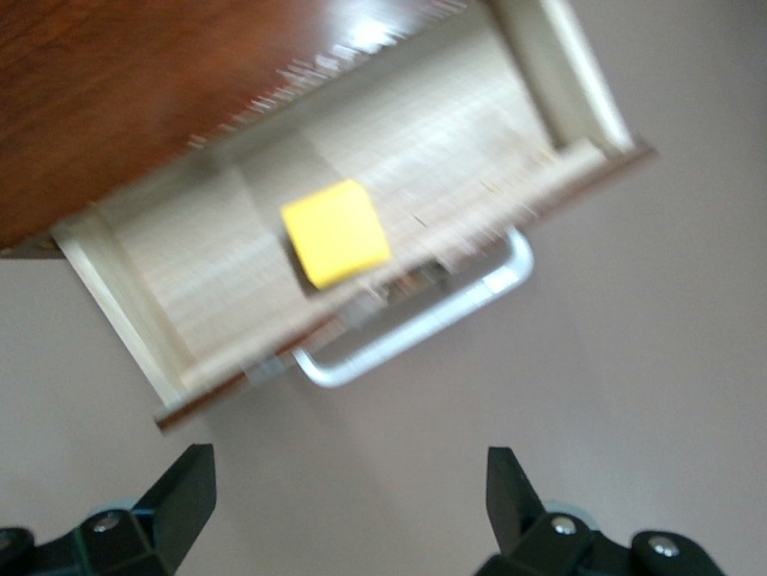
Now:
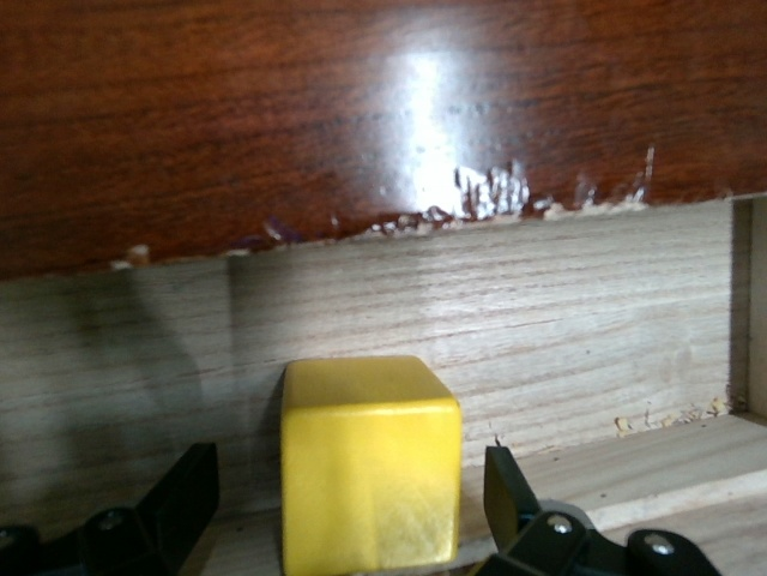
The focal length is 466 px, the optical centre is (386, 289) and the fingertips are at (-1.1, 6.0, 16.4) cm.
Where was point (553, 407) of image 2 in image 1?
[447, 194]
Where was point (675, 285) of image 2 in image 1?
[483, 93]
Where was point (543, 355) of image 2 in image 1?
[426, 166]
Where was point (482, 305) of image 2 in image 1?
[368, 150]
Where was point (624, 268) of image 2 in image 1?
[447, 96]
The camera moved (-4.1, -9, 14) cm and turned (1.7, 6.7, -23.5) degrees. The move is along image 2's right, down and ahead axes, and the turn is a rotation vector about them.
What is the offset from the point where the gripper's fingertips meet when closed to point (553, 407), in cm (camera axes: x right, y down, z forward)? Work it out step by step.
Match in image 1: (447, 194)
Lens distortion: small
Without the rotation = (447, 194) rotated by (-1.7, -6.7, 23.5) degrees = (423, 230)
Shift in y = 230 - 407 = -177 px
Pixels from centre = 230 - 289 = -59 px
Depth = (focal length × move down - pixels from centre × move ahead) / shift = (466 × (-9) - (-59) × 14) / (-177) = (-4194 - (-826)) / (-177) = -3368 / (-177) = 19.0 cm
Right of the camera = (x - centre x) × depth / focal length = (553 - 386) × 19.0 / 466 = 6.8 cm
Down from the camera = (y - centre y) × depth / focal length = (407 - 289) × 19.0 / 466 = 4.8 cm
From the fingertips = (right, down, depth) - fingertips = (6.8, 4.8, 19.0) - (-1.1, 6.0, 16.4) = (7.9, -1.2, 2.6) cm
Would the fingertips close on that exact spot? no
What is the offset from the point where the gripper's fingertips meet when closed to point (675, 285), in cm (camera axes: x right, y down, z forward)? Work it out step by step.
Match in image 1: (483, 93)
Lens distortion: small
Without the rotation = (483, 93) rotated by (-1.7, -6.7, 23.5) degrees = (492, 155)
Shift in x = 492 - 675 = -183 px
Pixels from centre = 492 - 386 = 106 px
Depth = (focal length × move right - pixels from centre × move ahead) / shift = (466 × (-4.1) - 106 × 14) / (-183) = (-1910.6 - 1484) / (-183) = -3394.6 / (-183) = 18.5 cm
Right of the camera = (x - centre x) × depth / focal length = (675 - 386) × 18.5 / 466 = 11.5 cm
Down from the camera = (y - centre y) × depth / focal length = (285 - 289) × 18.5 / 466 = -0.2 cm
From the fingertips = (right, down, depth) - fingertips = (11.5, -0.2, 18.5) - (-1.1, 6.0, 16.4) = (12.6, -6.2, 2.1) cm
Would the fingertips close on that exact spot? no
